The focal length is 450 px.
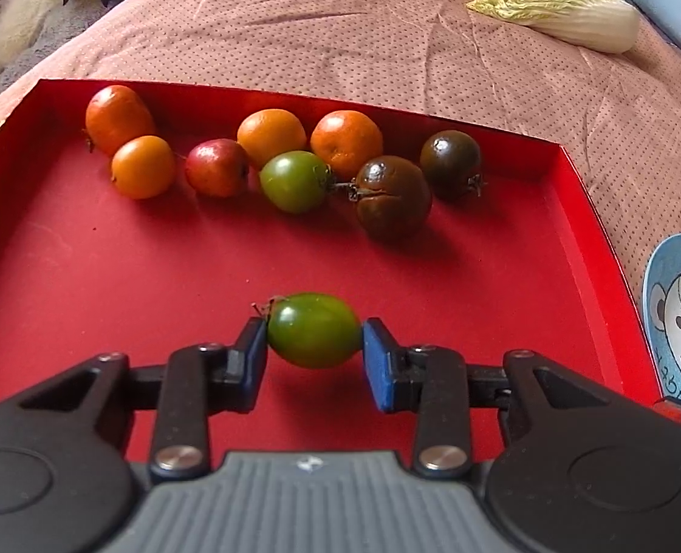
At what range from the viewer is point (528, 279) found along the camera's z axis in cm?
23.0

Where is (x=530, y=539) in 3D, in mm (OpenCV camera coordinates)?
(25, 35, 48)

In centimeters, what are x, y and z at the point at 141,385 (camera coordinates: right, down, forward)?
(-4.5, 2.6, 9.4)

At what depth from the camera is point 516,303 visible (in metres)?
0.22

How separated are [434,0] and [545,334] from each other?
360 mm

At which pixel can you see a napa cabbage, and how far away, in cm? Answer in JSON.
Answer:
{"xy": [554, 5], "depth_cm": 37.8}

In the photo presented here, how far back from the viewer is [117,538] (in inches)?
1.81

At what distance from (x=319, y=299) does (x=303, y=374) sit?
46 millimetres

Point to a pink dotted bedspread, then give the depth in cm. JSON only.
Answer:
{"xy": [365, 21], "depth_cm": 34.6}

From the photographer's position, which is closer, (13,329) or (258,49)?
(13,329)

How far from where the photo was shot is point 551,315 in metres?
0.22

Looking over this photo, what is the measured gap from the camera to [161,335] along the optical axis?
177mm

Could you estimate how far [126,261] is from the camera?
192mm

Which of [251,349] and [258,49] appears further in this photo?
[258,49]

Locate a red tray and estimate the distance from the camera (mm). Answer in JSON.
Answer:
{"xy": [74, 263], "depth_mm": 184}

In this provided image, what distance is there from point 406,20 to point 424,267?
0.879ft

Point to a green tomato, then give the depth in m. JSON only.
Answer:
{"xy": [313, 331], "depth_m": 0.143}

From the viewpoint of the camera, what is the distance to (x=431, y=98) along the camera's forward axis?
12.03 inches

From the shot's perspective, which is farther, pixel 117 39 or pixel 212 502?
pixel 117 39

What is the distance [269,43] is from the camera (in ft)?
1.01

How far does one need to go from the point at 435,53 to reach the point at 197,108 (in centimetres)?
21.8
